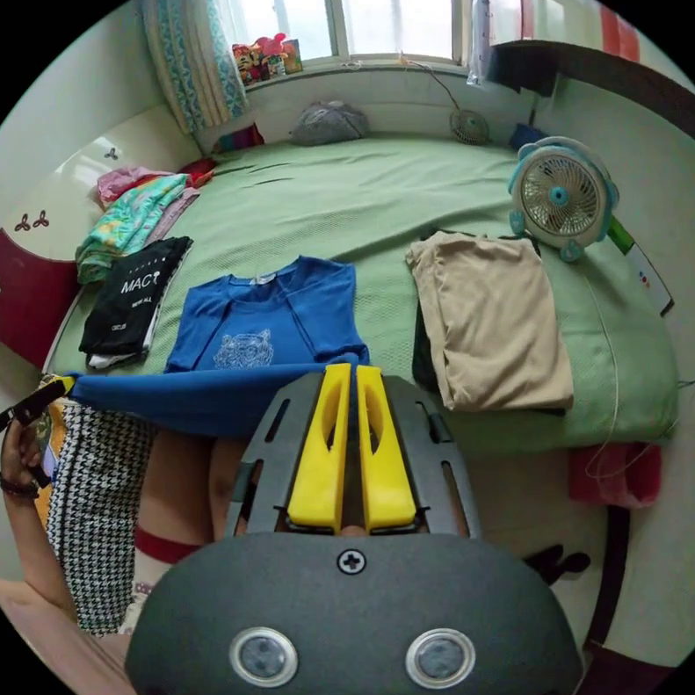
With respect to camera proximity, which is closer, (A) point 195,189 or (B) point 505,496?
(B) point 505,496

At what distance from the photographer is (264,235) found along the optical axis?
0.595 m

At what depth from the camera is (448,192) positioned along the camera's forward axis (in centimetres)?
63.5

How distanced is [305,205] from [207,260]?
31.4cm

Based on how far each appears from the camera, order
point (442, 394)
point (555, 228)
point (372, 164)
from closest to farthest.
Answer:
point (442, 394)
point (555, 228)
point (372, 164)

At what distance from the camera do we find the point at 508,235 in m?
0.518

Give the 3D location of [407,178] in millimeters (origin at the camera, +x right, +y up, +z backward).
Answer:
(191, 573, -713)

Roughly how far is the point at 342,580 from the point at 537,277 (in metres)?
0.516

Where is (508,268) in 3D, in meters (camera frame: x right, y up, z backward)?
(0.293, 0.154, -0.385)

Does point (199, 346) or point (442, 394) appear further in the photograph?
point (199, 346)

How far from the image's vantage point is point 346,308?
1.407 feet

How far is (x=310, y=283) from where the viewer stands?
478mm

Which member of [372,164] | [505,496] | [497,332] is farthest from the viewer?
[372,164]

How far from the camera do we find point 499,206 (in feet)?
1.811

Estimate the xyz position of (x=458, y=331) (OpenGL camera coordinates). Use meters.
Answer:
(0.155, 0.025, -0.323)

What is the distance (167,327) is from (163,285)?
129 mm

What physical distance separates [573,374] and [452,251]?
0.313 metres

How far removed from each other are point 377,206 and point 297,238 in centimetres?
22.9

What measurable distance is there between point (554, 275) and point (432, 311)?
369mm

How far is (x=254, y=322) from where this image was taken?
45.3 centimetres

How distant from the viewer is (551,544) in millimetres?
475

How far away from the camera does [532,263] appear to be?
0.375 m
